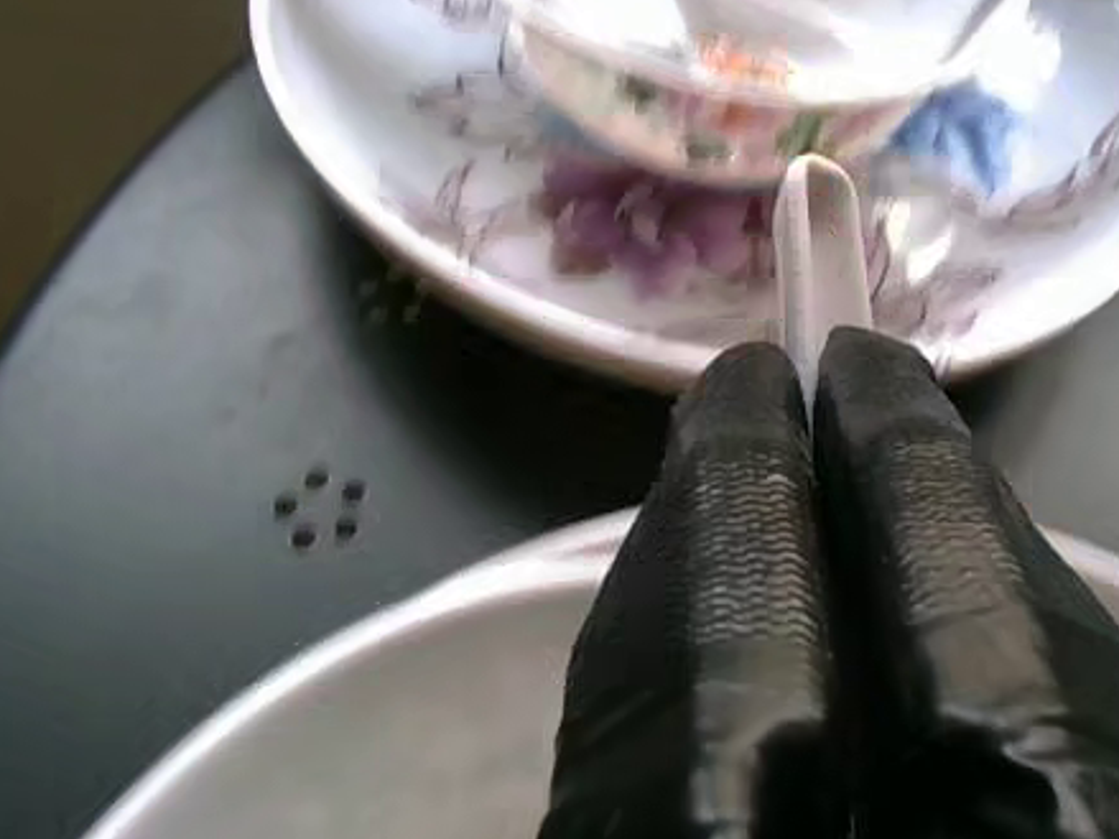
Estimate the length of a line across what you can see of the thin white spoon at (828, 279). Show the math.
Actual span: about 1.1 cm
Edge pixels: (779, 283), (866, 277)
Apparent span = sqrt((866 - 779)^2 + (283 - 277)^2) = 87 px
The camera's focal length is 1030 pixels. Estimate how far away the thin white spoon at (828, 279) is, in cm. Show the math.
Distance from the camera = focal length * actual span / apparent span = 1030 * 1.1 / 87 = 13.0 cm
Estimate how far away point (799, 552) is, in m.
0.063
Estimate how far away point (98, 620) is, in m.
0.162
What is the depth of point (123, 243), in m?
0.211
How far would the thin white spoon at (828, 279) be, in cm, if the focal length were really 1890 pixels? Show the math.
Distance from the camera = focal length * actual span / apparent span = 1890 * 1.1 / 87 = 23.9 cm
